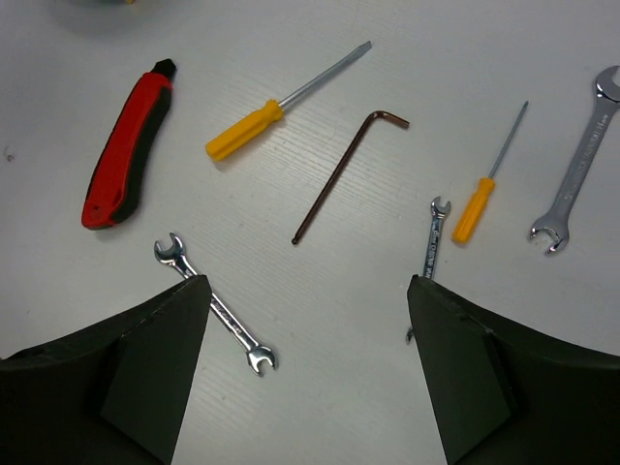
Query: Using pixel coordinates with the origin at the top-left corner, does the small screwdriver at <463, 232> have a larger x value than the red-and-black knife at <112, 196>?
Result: yes
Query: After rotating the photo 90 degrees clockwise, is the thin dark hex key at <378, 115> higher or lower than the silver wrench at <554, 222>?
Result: higher
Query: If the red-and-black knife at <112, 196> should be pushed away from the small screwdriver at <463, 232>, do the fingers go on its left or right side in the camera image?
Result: right
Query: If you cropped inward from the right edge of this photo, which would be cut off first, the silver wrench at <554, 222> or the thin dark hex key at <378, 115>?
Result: the silver wrench
